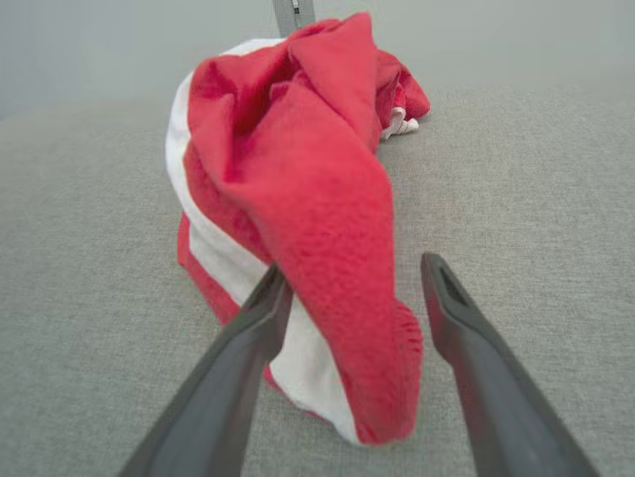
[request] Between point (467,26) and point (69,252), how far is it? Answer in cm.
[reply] Around 70.6 cm.
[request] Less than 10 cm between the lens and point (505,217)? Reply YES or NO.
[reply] NO.
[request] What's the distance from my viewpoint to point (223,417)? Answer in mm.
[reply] Around 62 mm.
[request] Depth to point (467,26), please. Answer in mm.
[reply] Around 586 mm.
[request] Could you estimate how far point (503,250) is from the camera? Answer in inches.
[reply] Around 6.6 in.
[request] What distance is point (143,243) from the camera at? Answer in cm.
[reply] Around 22.0 cm.
